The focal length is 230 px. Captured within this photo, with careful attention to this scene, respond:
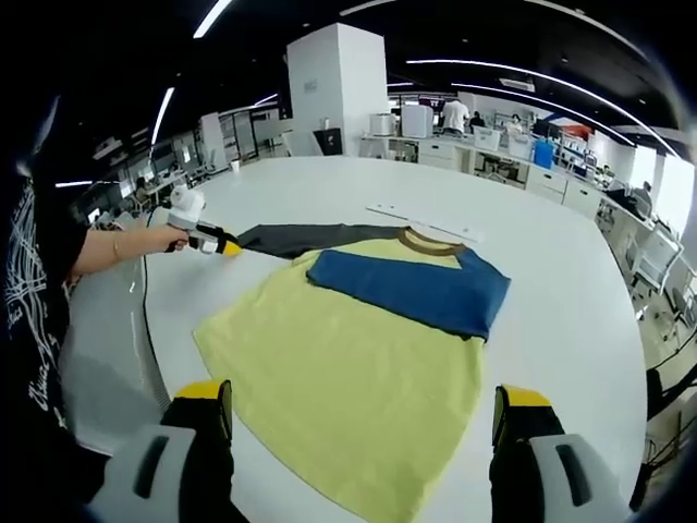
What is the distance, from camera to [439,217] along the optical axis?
1.726 feet

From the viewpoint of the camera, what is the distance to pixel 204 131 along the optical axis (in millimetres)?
4044

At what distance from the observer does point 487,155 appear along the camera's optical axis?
129.67 inches

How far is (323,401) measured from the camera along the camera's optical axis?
0.21 metres

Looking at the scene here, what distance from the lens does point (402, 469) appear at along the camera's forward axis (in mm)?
152

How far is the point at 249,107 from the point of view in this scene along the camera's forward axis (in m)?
4.50

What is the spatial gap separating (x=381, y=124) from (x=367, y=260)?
2.47 meters

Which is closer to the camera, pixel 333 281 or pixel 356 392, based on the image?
pixel 356 392

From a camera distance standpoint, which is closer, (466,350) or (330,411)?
(330,411)

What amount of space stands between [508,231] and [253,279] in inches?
22.44

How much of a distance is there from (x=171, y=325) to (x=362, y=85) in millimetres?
3214

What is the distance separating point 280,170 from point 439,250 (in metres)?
1.06

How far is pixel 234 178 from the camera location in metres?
1.18

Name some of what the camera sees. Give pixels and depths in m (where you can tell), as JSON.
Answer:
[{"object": "white pillar", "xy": [338, 93], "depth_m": 2.081}, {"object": "black printed shirt", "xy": [34, 327]}, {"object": "blue sleeve", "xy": [419, 292], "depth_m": 0.324}, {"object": "white table", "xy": [327, 184], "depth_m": 0.781}, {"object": "thin white strip", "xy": [425, 222], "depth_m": 0.501}]

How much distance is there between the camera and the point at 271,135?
15.922 ft

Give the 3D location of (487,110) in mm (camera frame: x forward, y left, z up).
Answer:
(4149, -3378, 4451)

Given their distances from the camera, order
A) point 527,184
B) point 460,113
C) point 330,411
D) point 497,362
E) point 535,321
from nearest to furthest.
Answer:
point 330,411
point 497,362
point 535,321
point 527,184
point 460,113

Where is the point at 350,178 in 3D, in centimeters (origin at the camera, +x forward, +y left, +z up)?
(83.7, 3.8, 39.3)
